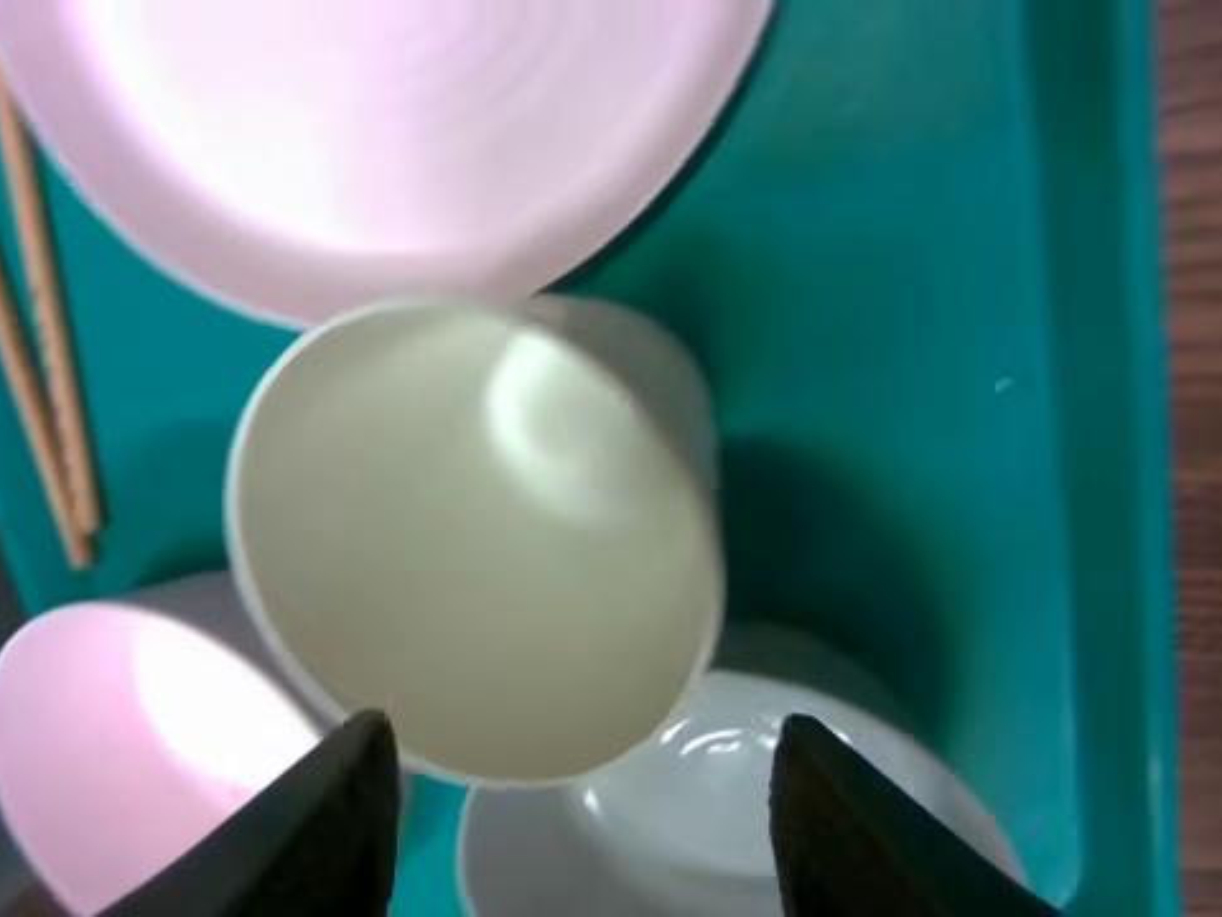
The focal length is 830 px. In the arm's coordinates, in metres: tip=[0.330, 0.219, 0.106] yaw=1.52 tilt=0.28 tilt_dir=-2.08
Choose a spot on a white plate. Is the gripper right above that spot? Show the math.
White plate: pixel (337, 151)
Where the gripper would land: (698, 467)
Offset right in the picture ≈ -0.088 m
Offset up in the picture ≈ 0.072 m
Picture right, in the arm's axes = (cos(yaw), sin(yaw)) = (cos(1.52), sin(1.52)) = (0.051, 0.999)
Picture up, in the arm's axes = (-sin(yaw), cos(yaw)) = (-0.999, 0.051)
Move = offset right * picture right + offset up * picture up = -0.088 * (0.051, 0.999) + 0.072 * (-0.999, 0.051) = (-0.076, -0.084) m
Goal = tip + move = (0.330, 0.219) + (-0.076, -0.084) = (0.254, 0.135) m
Distance to move = sqrt((-0.076)^2 + (-0.084)^2) = 0.113 m
Lined up (within 0.02 m)? 0.113 >= 0.02, so no
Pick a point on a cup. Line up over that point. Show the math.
Cup: pixel (472, 472)
Where the gripper would land: (698, 467)
Offset right in the picture ≈ -0.048 m
Offset up in the picture ≈ 0.002 m
Picture right, in the arm's axes = (cos(yaw), sin(yaw)) = (cos(1.52), sin(1.52)) = (0.051, 0.999)
Picture up, in the arm's axes = (-sin(yaw), cos(yaw)) = (-0.999, 0.051)
Move = offset right * picture right + offset up * picture up = -0.048 * (0.051, 0.999) + 0.002 * (-0.999, 0.051) = (-0.004, -0.048) m
Goal = tip + move = (0.330, 0.219) + (-0.004, -0.048) = (0.326, 0.171) m
Distance to move = sqrt((-0.004)^2 + (-0.048)^2) = 0.048 m
Lined up before moving (within 0.02 m)? 0.048 >= 0.02, so no
